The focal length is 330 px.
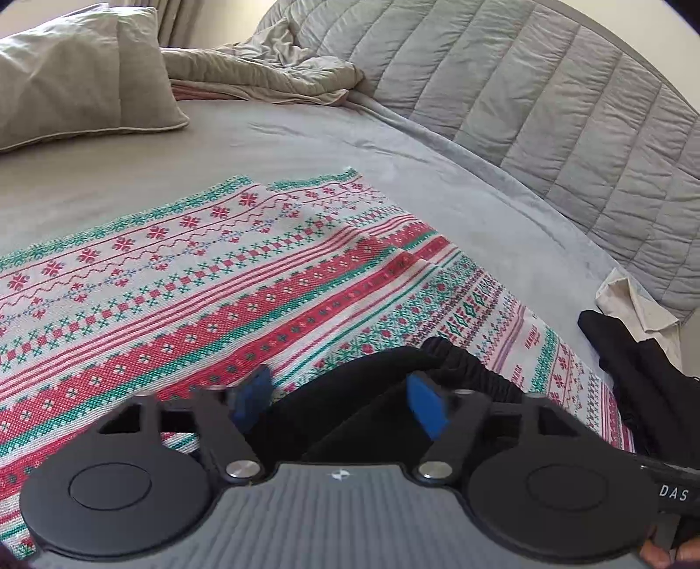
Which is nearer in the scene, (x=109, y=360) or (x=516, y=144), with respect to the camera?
(x=109, y=360)

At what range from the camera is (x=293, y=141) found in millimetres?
416

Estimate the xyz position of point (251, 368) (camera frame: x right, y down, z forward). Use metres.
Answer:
(-0.042, 0.031, 0.153)

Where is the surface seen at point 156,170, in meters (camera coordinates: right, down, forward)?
(-0.169, -0.124, 0.252)

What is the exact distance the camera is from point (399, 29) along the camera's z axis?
2.144ft

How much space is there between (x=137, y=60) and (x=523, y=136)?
76.3 centimetres

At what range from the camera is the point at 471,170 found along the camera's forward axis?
2.304 ft

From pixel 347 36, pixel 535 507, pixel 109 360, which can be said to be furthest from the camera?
pixel 347 36

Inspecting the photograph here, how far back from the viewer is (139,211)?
20.5 centimetres

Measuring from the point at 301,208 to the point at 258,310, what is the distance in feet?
0.40

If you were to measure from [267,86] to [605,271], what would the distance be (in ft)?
2.85

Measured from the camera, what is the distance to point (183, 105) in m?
0.42

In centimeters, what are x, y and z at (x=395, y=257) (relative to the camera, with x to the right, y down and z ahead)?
(4.6, -3.8, 26.8)

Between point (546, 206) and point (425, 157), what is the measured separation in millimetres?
317

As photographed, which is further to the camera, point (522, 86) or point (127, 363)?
point (522, 86)

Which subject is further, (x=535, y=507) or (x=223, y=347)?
(x=223, y=347)

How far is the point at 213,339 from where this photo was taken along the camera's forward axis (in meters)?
0.16

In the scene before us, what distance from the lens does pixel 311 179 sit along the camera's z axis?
337 mm

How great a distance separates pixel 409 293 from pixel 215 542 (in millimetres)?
225

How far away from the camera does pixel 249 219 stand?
0.24 metres

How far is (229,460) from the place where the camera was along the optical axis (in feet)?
0.21

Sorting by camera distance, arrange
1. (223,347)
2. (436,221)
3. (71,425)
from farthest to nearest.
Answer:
(436,221) → (223,347) → (71,425)

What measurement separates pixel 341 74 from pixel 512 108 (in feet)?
1.45
